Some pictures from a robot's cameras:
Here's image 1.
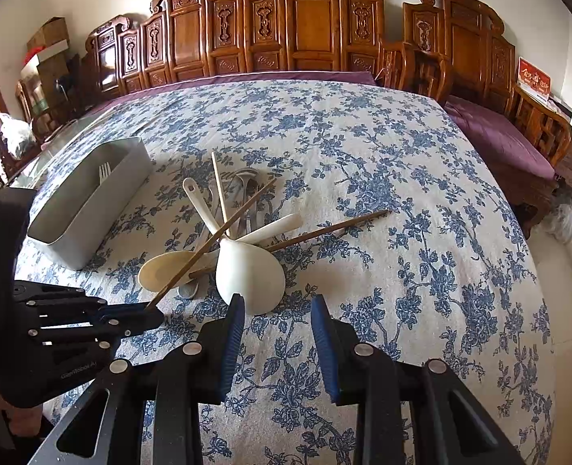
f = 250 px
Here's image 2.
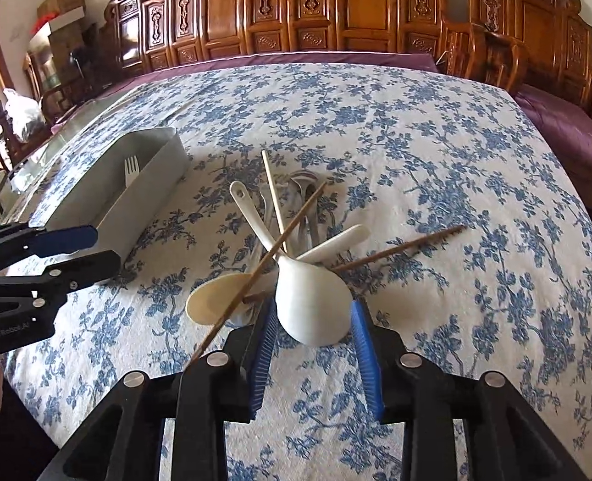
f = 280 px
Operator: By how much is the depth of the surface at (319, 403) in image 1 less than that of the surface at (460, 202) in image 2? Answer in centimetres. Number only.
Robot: 11.6
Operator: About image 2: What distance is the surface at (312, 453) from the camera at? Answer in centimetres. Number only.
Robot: 14.1
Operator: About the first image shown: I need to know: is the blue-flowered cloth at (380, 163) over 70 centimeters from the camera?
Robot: No.
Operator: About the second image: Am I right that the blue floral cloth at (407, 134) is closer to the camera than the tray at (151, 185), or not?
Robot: No.
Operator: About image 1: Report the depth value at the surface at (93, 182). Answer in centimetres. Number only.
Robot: 31.7
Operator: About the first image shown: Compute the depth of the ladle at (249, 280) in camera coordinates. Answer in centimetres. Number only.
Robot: 18.3
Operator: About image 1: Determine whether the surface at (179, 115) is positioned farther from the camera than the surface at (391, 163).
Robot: Yes.
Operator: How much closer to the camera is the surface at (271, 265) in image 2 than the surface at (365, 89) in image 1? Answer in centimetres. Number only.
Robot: 29.0
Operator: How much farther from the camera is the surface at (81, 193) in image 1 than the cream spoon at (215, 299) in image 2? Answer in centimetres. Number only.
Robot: 10.0
